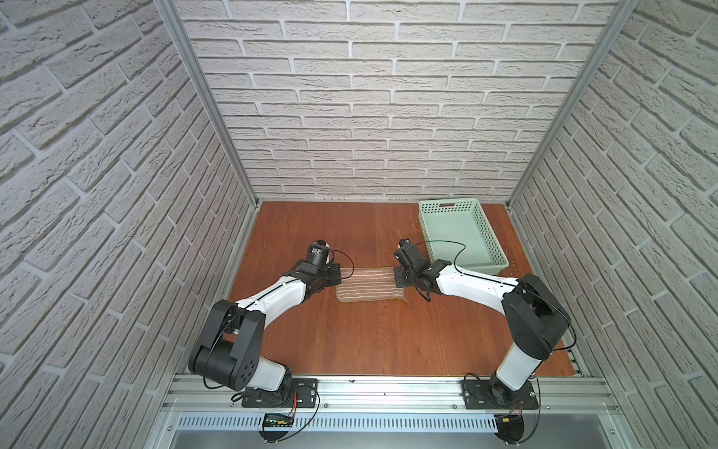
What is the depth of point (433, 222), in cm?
117.0
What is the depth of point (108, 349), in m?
0.573
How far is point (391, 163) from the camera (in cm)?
111.9
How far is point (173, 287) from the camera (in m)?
0.761
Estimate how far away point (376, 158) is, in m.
1.102
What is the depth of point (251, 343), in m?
0.439
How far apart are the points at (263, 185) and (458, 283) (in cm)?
95.5
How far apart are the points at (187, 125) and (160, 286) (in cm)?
47.6
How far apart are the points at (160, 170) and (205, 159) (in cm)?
22.0
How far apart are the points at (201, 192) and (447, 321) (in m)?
0.914
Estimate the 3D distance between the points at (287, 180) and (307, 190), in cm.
9.9
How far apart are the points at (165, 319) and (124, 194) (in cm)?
35.1
